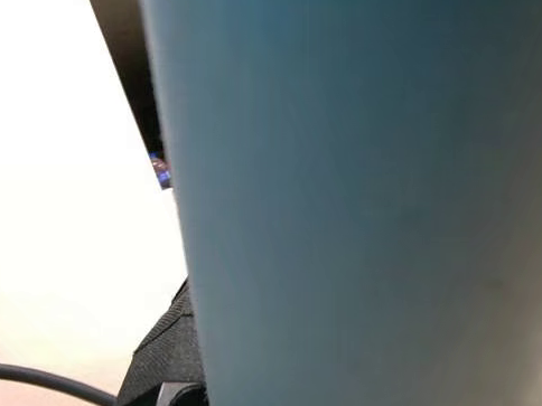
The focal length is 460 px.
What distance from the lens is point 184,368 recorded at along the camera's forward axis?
7.3 cm

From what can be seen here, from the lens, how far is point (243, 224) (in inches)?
2.85

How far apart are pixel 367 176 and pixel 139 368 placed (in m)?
0.049

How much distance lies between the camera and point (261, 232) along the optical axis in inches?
2.82

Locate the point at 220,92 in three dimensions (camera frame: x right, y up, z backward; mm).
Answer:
(-8, 16, -67)

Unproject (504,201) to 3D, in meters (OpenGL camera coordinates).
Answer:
(0.031, 0.000, -0.059)

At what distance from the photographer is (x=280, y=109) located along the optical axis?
6.0 cm

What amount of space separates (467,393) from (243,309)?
3.2cm

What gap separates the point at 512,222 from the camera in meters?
0.059

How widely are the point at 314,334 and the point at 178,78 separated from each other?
0.044m

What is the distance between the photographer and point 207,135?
0.243 feet

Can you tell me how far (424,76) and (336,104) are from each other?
1.5cm

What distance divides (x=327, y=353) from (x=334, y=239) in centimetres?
1.6

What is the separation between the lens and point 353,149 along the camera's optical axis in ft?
0.201

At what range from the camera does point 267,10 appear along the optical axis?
58 millimetres

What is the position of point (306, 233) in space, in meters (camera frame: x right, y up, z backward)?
(0.005, -0.004, -0.064)

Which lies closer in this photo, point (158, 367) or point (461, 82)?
point (461, 82)

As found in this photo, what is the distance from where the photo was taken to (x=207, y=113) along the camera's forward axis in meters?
0.072
